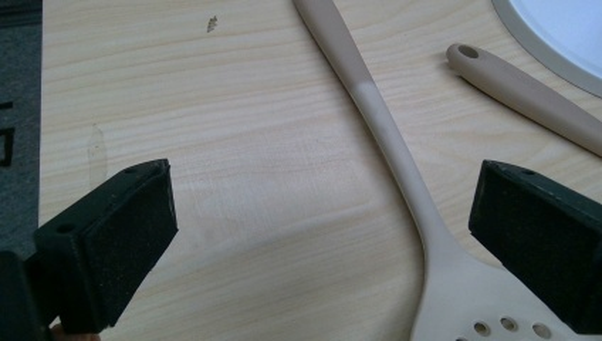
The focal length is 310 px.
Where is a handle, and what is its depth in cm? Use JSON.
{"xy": [483, 68], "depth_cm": 19.5}
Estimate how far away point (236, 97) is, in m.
0.20
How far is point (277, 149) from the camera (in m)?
0.18
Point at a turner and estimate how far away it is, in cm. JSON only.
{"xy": [479, 306], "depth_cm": 14.7}
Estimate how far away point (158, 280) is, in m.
0.15
